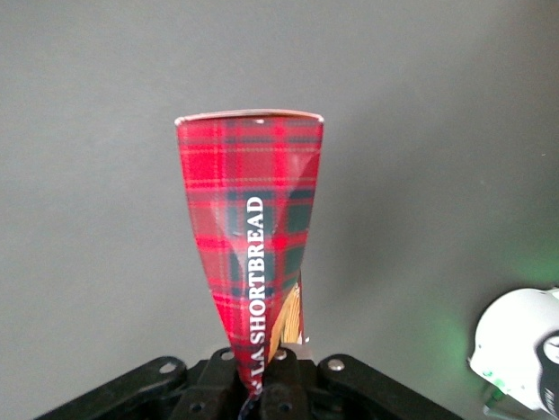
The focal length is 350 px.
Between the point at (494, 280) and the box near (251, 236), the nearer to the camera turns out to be the box near (251, 236).
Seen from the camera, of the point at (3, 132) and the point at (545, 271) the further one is the point at (545, 271).
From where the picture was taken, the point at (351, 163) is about 47.0 cm away.
